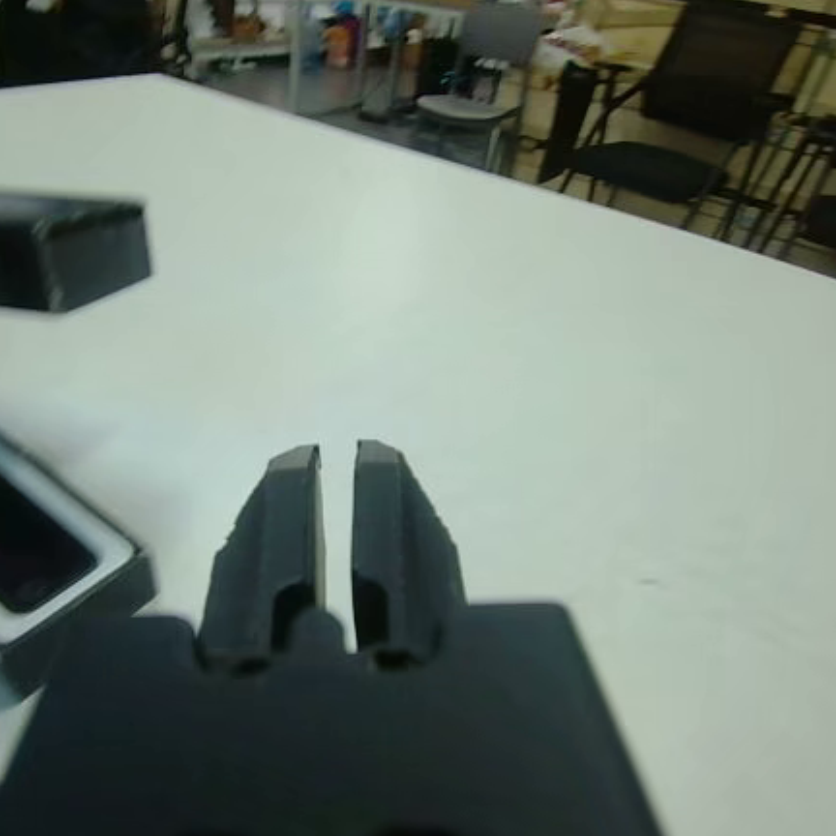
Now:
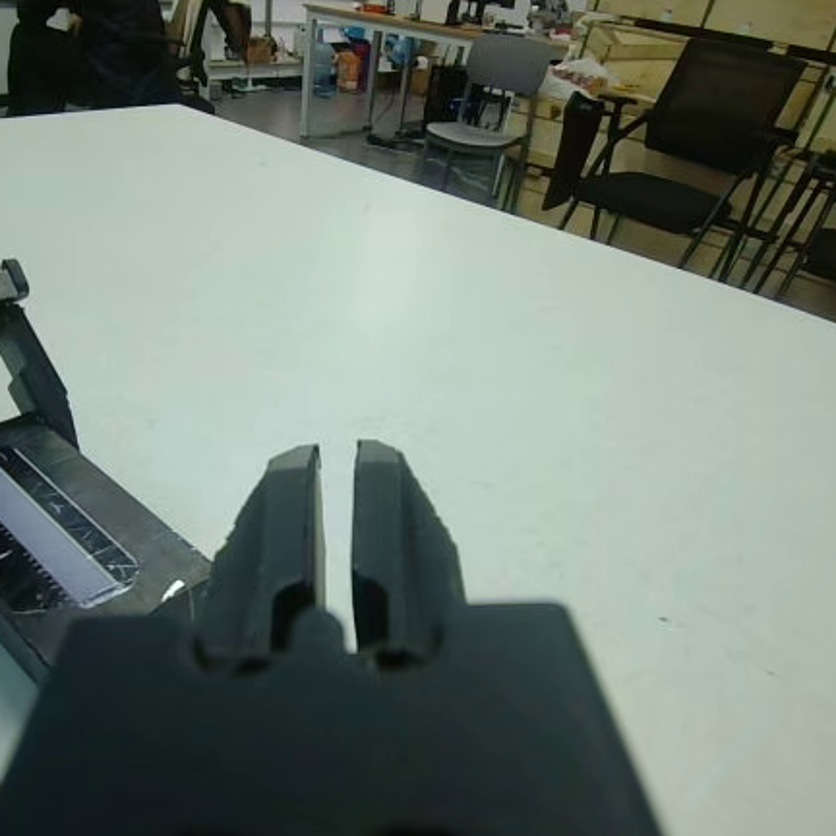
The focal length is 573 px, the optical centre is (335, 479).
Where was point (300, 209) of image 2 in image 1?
[289, 180]
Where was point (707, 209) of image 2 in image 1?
[704, 178]
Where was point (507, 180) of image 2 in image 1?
[501, 155]
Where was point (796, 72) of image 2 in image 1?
[793, 35]
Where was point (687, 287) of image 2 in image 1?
[690, 249]
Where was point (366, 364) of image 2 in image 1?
[360, 333]
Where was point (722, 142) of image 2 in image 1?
[720, 108]
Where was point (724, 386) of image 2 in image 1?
[730, 347]
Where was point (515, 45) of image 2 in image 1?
[508, 15]
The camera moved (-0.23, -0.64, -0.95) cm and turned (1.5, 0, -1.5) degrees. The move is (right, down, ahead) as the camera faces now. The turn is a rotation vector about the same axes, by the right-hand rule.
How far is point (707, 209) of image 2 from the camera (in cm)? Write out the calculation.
Same point in image 1: (704, 178)
Lens distortion: small
Corrected for the turn = (704, 178) rotated by (-1.5, 0, 1.5) degrees = (707, 206)
Disparity in y = 206 - 209 = -3 px, too small to triangulate
Depth by eye ≈ 187.1 cm
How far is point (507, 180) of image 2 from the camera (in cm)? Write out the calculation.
Same point in image 1: (501, 155)
Lens distortion: small
Corrected for the turn = (501, 155) rotated by (-1.5, 0, 1.5) degrees = (507, 179)
Disparity in y = 179 - 180 = -1 px, too small to triangulate
Depth by eye ≈ 263.2 cm
